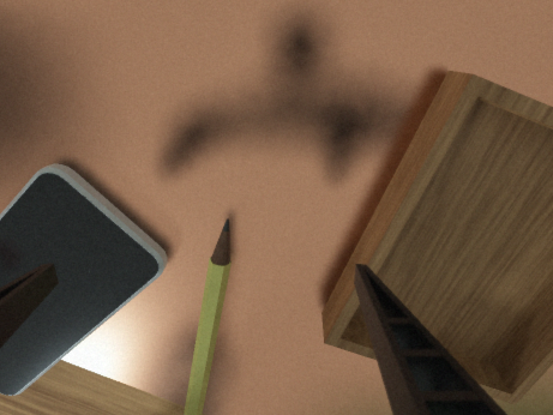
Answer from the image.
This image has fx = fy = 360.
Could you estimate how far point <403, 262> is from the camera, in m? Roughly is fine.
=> 0.17 m
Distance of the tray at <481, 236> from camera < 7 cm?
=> Nope
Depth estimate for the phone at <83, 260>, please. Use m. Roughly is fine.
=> 0.17 m
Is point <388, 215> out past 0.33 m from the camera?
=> Nope
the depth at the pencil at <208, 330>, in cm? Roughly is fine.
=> 18 cm
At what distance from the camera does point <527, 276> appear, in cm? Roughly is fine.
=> 17 cm
